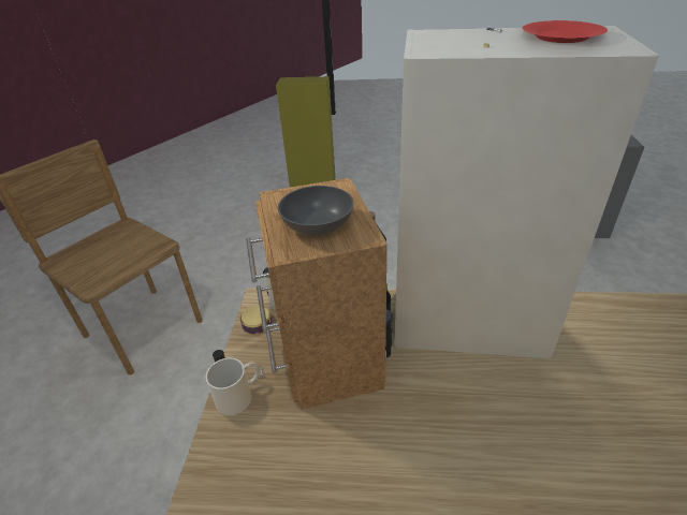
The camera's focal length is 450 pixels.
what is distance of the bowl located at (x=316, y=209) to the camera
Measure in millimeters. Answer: 924 millimetres
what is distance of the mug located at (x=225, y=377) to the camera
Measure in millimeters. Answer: 1098 millimetres
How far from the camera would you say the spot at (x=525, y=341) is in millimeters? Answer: 1119 millimetres
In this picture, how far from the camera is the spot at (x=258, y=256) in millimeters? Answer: 2627 millimetres
